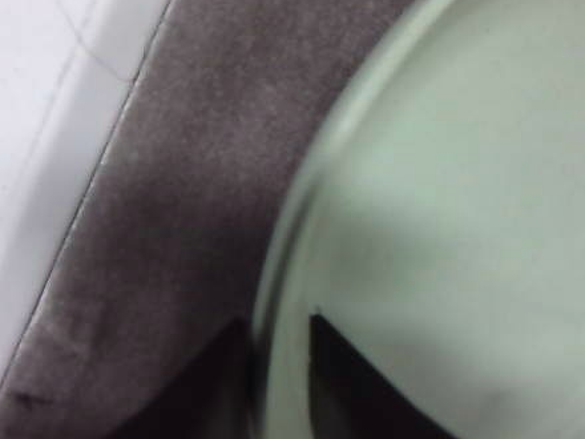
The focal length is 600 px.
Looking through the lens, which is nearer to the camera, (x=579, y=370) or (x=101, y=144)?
(x=101, y=144)

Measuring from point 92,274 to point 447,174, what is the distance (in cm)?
10.0

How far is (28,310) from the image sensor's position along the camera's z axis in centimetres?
16.4

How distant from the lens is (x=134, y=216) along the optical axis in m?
0.165

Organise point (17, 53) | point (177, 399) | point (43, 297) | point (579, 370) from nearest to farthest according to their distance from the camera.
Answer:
point (177, 399) → point (17, 53) → point (43, 297) → point (579, 370)

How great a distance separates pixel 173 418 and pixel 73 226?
92 mm

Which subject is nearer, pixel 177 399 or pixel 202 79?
pixel 177 399

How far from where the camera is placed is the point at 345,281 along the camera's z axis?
0.472 feet

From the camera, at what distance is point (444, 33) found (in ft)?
0.449

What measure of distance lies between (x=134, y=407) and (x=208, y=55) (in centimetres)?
10.6

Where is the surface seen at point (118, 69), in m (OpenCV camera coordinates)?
(-0.045, -0.039, 0.153)

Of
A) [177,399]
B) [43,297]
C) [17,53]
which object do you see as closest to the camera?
[177,399]

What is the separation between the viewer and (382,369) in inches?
6.13

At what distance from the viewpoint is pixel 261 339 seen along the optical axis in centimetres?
12.3

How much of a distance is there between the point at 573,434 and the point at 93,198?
0.529 feet

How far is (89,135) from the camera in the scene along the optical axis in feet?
0.510

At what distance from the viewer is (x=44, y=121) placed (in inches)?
5.94

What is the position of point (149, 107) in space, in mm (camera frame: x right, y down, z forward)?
(-38, -30, 158)

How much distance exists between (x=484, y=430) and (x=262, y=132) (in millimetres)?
107

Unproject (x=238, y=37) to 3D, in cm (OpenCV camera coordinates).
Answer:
(-1.5, -4.9, 15.9)

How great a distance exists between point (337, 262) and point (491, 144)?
0.171 ft

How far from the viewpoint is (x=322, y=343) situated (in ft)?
0.353
